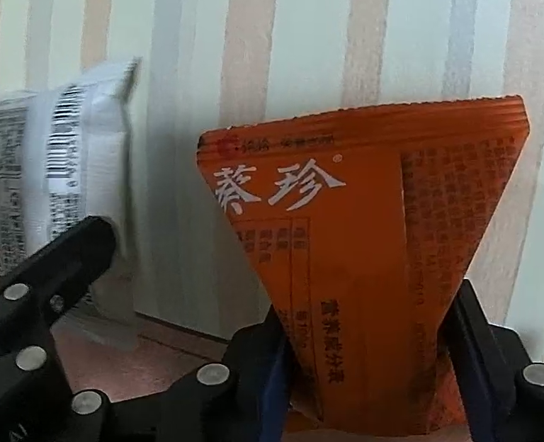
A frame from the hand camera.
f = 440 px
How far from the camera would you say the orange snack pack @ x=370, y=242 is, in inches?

That's 3.4 in.

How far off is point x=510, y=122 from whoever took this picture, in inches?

It's about 3.1 in away.

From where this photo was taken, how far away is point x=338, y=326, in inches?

It's 3.5 in away.

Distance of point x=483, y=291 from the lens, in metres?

Maybe 0.123 m.

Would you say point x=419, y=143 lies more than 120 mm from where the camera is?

no

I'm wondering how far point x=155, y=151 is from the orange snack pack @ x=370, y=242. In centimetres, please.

Roughly 8.9 cm.

